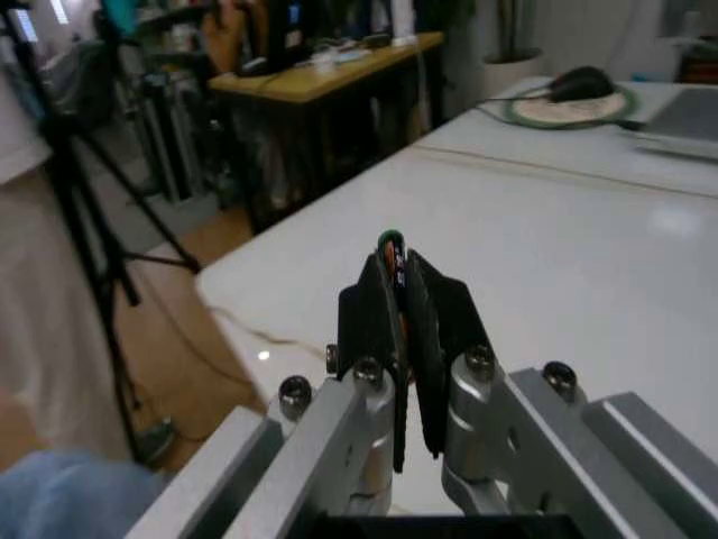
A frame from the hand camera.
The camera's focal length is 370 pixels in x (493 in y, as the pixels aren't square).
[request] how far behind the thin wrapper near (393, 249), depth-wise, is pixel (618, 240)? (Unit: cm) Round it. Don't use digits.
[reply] twenty-four centimetres
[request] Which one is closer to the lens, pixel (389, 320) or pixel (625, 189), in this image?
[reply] pixel (389, 320)
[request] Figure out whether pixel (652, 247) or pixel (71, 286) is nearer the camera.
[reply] pixel (652, 247)
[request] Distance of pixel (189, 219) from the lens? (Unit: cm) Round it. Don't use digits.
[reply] two hundred seventy-four centimetres
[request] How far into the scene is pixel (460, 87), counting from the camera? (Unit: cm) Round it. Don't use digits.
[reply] two hundred ninety-four centimetres
